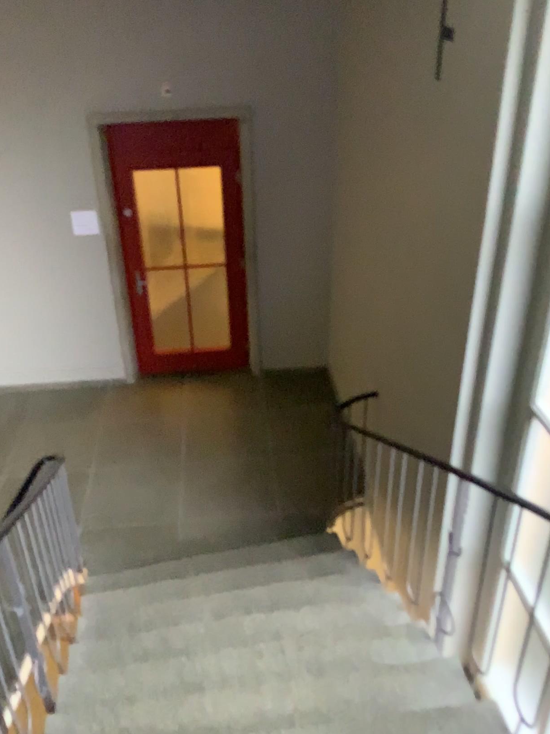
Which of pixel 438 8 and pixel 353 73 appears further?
pixel 353 73

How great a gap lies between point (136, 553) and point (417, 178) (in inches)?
112

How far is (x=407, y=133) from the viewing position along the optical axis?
3.79m

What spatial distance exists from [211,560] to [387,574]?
1.09 metres

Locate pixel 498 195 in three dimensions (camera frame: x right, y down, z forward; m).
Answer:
(0.86, -0.66, 2.76)

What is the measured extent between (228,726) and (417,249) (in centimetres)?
244

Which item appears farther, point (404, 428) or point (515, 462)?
point (404, 428)

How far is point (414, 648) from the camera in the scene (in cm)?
298

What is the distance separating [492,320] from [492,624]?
146cm

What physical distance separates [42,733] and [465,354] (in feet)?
7.36

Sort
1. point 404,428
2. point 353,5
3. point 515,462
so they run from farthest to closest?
point 353,5, point 404,428, point 515,462

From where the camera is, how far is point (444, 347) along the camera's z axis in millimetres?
3484

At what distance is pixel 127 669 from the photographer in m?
2.99

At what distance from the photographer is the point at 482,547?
11.0 ft

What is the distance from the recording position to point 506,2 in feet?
8.12

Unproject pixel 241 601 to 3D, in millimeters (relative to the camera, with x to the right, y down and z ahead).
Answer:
(-171, 1209, 3641)

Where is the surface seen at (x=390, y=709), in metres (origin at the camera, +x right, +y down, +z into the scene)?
(0.42, 1.23, 2.54)

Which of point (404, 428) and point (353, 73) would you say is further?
point (353, 73)

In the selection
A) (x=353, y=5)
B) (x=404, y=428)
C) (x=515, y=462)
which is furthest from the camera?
(x=353, y=5)

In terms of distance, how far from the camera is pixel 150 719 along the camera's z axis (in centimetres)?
258

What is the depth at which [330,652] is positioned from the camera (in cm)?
299

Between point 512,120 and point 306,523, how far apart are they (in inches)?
121

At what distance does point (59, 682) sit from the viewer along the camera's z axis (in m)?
2.93
